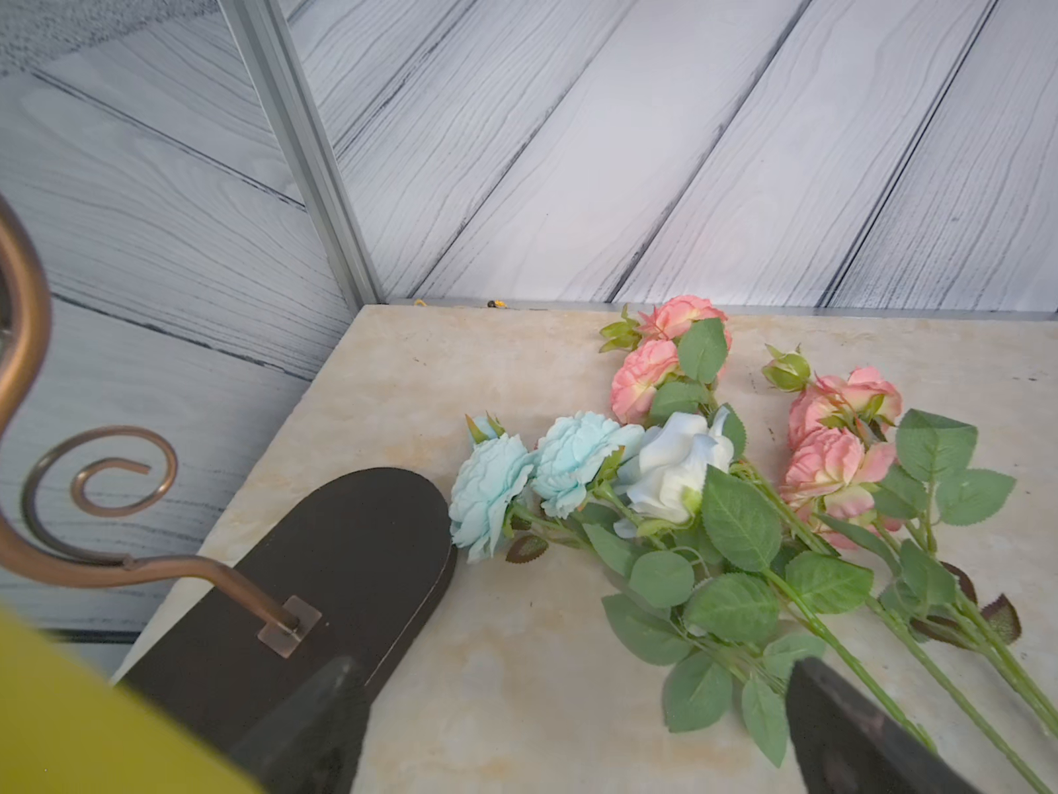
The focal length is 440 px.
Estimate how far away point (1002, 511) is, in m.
0.286
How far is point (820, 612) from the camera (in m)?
0.233
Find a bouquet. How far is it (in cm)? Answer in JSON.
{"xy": [720, 547], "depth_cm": 23.7}
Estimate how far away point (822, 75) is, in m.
0.339
